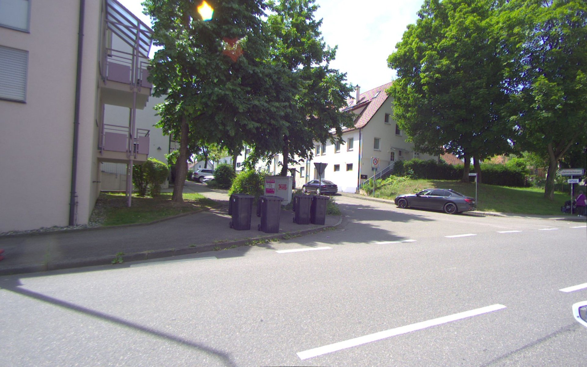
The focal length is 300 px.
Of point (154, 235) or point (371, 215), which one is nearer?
point (154, 235)

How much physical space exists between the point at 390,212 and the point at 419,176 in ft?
46.3

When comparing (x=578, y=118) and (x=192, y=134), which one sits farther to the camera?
(x=578, y=118)

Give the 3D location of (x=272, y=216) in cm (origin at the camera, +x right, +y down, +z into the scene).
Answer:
(-69, 87, 876)

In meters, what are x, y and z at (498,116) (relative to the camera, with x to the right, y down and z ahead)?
(14.29, -4.67, 21.22)

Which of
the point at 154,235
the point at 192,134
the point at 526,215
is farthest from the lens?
the point at 526,215

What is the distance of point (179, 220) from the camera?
9.39 metres

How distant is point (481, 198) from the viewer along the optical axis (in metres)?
22.5

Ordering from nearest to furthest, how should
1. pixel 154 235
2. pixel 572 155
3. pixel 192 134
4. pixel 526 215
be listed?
1. pixel 154 235
2. pixel 192 134
3. pixel 526 215
4. pixel 572 155

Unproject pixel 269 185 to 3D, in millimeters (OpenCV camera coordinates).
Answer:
(-1395, -15, 15871)

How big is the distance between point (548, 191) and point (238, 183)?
2927cm

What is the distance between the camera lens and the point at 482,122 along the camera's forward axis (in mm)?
22629

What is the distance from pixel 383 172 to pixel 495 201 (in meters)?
11.1

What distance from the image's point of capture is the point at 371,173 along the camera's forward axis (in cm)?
3109

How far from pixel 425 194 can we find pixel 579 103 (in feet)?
33.8

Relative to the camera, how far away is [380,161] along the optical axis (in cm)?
3168

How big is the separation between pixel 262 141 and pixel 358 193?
620 inches

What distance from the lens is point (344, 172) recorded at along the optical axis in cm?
3228

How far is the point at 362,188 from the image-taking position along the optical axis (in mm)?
28140

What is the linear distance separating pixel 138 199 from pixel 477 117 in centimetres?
2279

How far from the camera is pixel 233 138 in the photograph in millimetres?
12274

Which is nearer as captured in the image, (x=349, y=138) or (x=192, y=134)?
(x=192, y=134)

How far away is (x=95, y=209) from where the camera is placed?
9932 millimetres
